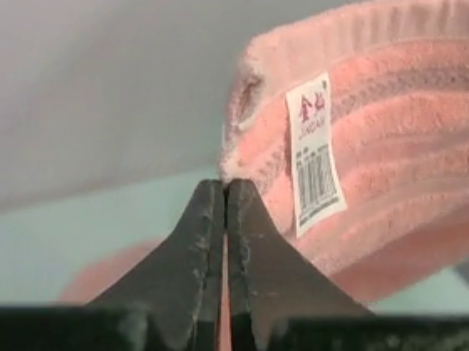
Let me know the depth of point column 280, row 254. 10.2 cm
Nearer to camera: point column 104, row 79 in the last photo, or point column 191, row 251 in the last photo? point column 191, row 251 in the last photo
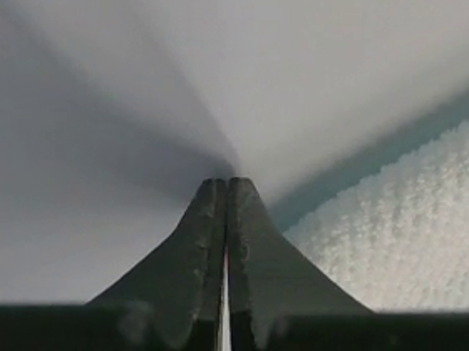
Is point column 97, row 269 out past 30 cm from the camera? no
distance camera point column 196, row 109 13.7 cm
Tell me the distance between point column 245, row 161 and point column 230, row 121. 1.1 cm
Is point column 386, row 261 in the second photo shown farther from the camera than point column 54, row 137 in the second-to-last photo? no
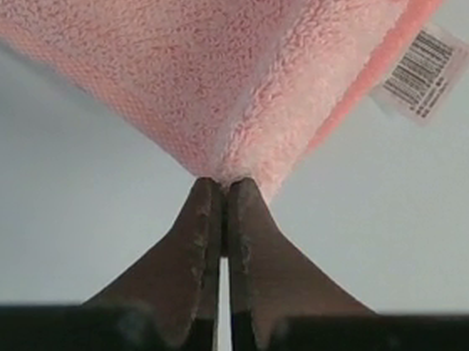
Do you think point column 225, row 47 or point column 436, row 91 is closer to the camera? point column 225, row 47
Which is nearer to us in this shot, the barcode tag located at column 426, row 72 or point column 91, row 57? point column 91, row 57
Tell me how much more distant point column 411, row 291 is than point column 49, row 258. 3.8 cm
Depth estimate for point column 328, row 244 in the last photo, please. 23.8 cm
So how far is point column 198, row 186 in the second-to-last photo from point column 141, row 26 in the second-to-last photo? 3.9 cm
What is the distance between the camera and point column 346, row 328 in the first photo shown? 3.6 cm
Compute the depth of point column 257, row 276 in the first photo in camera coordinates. 9.3 cm
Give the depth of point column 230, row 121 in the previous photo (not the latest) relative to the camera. 14.0 cm
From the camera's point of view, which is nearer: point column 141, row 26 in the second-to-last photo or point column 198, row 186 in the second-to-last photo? point column 141, row 26 in the second-to-last photo
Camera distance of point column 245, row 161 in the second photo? 14.5 cm
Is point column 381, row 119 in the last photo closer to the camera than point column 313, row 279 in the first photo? no
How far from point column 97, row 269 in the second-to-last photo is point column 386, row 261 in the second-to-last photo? 7.1 cm
